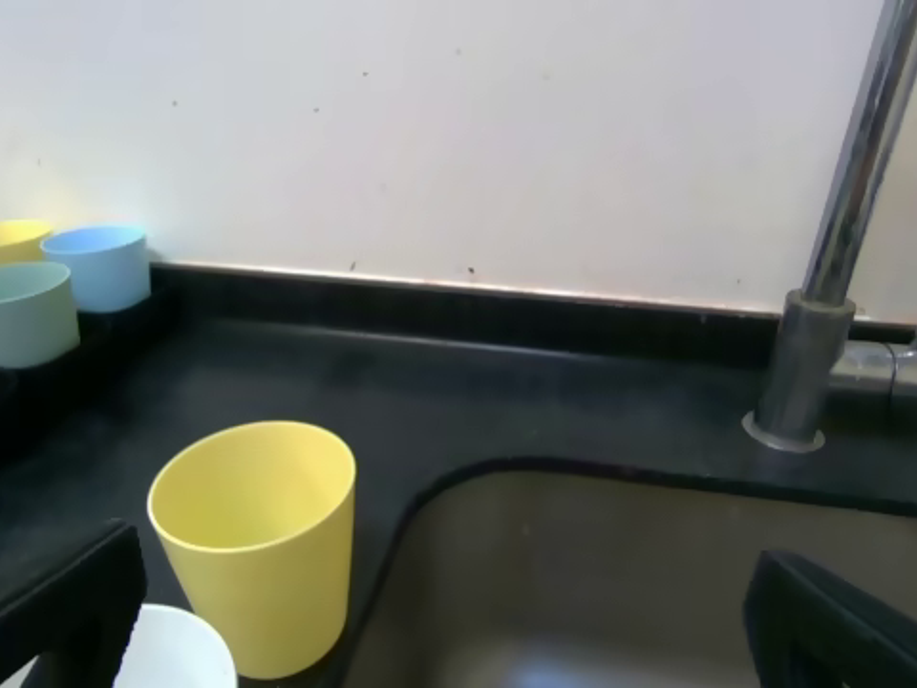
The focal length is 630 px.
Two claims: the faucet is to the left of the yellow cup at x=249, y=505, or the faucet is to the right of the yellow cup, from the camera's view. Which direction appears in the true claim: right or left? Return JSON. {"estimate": "right"}
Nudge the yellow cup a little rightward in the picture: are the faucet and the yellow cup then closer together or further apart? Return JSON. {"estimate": "closer together"}
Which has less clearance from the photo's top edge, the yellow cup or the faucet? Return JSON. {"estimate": "the faucet"}
